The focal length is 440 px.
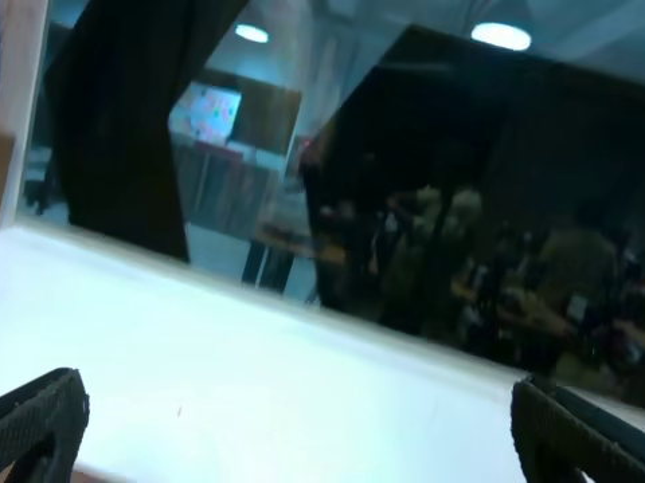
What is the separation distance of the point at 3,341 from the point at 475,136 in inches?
31.79

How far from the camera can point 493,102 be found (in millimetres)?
632

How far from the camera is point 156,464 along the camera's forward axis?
2.282 ft

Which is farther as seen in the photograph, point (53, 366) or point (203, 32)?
point (53, 366)

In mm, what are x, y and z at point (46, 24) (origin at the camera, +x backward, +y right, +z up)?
(-642, -422, 332)

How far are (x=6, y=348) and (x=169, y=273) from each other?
31.0 cm

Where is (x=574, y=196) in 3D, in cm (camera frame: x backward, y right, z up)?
(-64.6, 36.4, 6.5)

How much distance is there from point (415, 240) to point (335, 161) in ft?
0.562

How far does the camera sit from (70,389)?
0.087 m

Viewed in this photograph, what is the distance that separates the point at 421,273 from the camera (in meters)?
0.678

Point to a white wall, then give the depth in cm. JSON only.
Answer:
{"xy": [206, 362], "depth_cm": 65.8}

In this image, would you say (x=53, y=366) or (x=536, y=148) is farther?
(x=53, y=366)

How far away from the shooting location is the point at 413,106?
64.0cm

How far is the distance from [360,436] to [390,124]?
0.467 meters

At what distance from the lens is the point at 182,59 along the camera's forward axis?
64.8 cm

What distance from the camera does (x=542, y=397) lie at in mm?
87

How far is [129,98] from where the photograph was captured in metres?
0.662
